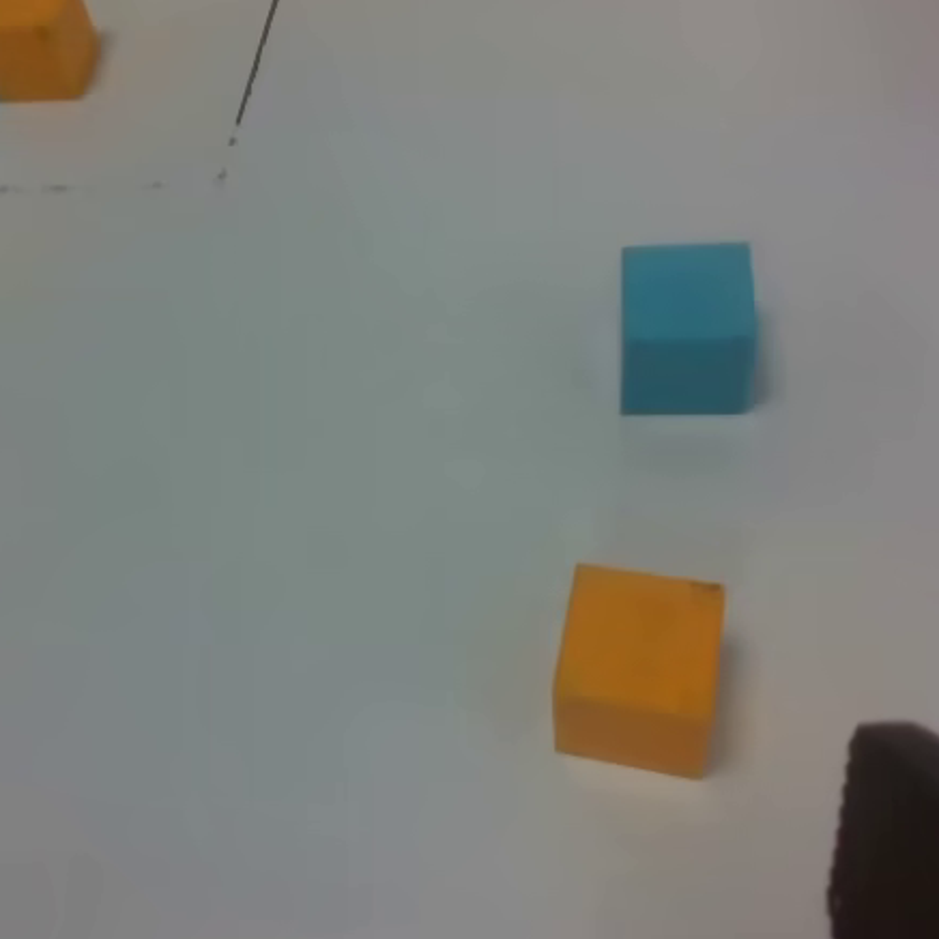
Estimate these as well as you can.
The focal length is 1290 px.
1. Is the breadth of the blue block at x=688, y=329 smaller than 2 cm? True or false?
false
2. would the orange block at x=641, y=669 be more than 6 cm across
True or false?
false
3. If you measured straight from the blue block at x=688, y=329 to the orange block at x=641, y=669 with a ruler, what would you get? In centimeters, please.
12.0
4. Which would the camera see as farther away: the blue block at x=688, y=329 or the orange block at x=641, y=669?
blue block
